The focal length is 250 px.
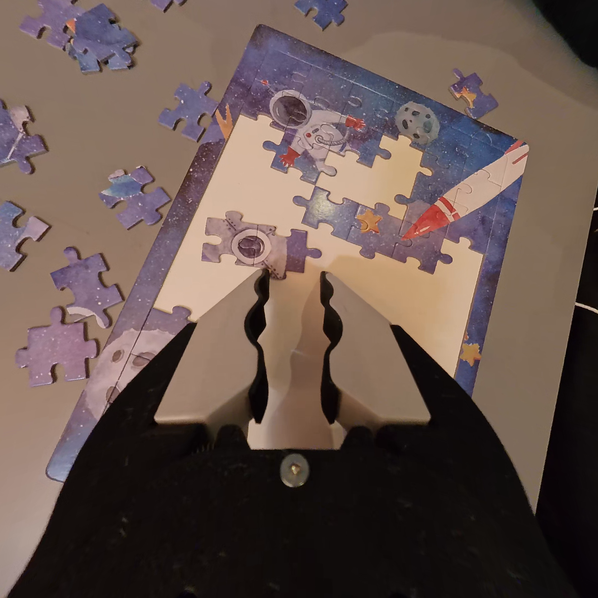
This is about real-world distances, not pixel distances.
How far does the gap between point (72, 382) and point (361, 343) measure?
0.153 metres

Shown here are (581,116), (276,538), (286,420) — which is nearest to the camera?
(276,538)

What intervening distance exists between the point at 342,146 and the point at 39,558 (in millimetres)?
209

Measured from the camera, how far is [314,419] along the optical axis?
147 millimetres

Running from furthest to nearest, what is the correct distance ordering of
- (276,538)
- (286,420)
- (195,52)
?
1. (195,52)
2. (286,420)
3. (276,538)

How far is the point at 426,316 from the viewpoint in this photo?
163 mm

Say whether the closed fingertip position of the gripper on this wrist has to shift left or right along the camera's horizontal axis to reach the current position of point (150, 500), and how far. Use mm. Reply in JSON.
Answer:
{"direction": "left", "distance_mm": 27}

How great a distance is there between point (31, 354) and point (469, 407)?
0.651ft

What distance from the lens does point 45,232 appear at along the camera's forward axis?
14.2 cm

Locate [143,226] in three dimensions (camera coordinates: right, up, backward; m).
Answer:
(-0.093, 0.043, -0.149)

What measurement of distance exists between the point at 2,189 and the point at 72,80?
0.078m

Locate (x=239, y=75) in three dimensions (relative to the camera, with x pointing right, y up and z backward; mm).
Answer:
(-40, 149, -168)

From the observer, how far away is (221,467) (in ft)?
0.165

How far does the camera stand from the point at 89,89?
0.154m

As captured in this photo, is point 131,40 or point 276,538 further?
point 131,40

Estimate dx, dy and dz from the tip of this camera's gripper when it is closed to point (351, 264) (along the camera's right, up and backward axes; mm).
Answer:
(34, 8, -9)

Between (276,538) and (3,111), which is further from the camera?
(3,111)

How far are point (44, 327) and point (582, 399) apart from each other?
1.079 ft

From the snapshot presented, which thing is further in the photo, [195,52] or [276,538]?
[195,52]

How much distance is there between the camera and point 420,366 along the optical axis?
0.078 meters

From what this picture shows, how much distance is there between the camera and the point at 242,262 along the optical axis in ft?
0.502

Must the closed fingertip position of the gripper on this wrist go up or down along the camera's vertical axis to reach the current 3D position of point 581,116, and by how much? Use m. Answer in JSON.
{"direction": "up", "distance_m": 0.130}

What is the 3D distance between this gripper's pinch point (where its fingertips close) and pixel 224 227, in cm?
5.4

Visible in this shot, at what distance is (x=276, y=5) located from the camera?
0.177 metres

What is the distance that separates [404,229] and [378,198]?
2.7cm

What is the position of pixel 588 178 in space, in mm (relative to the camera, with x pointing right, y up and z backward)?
(222, 92, -192)

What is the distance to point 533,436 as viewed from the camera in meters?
0.162
